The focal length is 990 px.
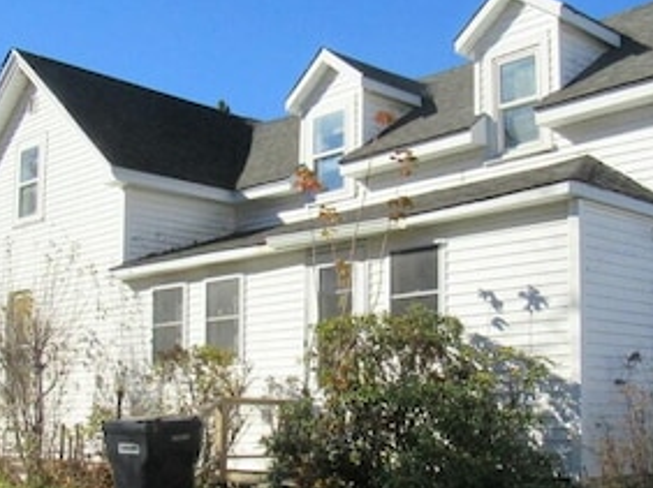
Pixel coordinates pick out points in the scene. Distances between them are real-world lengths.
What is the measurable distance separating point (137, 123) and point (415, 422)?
12.2m

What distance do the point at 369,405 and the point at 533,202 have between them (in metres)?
3.41

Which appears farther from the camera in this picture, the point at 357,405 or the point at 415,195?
the point at 415,195

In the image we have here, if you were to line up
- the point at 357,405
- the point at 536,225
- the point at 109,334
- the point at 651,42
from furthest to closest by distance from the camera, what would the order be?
the point at 109,334 → the point at 651,42 → the point at 536,225 → the point at 357,405

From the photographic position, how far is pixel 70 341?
18375mm

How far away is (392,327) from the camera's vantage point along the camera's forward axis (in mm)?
10432

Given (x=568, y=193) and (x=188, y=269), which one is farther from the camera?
(x=188, y=269)

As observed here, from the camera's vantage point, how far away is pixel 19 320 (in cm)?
1760

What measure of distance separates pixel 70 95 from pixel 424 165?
765cm

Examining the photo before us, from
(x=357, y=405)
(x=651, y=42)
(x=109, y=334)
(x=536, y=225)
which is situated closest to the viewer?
(x=357, y=405)

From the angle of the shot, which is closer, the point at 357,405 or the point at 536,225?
the point at 357,405

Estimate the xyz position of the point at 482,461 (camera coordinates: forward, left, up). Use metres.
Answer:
(8.75, -1.41, -1.96)

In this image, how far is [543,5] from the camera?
14.8 metres

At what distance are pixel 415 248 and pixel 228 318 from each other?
13.1 feet

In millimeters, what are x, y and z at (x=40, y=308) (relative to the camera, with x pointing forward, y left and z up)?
(19074, 5338, -1245)

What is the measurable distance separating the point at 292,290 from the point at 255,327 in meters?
0.98

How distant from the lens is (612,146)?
44.9 ft

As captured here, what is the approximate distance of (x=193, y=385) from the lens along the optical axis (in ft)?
48.8

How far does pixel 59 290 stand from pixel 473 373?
36.2 feet

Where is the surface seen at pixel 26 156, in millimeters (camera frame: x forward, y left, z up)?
(20585, 5949, 1715)

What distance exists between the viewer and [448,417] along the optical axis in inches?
362

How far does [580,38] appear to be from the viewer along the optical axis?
1486 cm

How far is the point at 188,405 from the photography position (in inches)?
579
